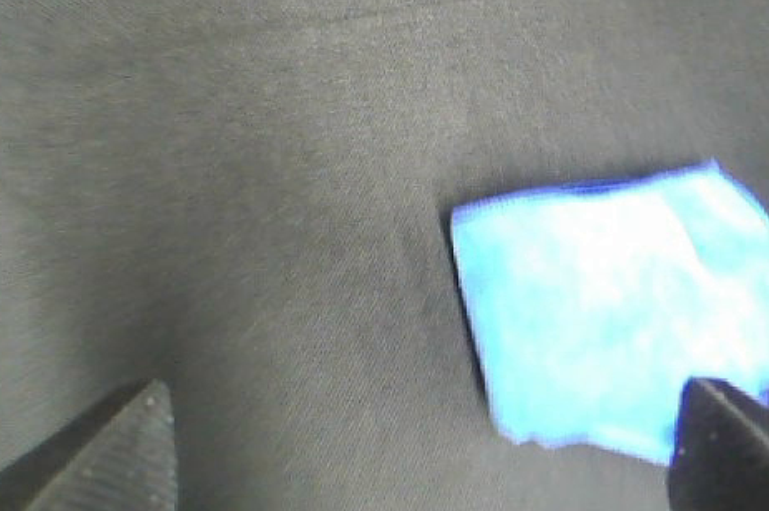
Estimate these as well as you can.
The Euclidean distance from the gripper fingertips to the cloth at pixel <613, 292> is 10.7 in.
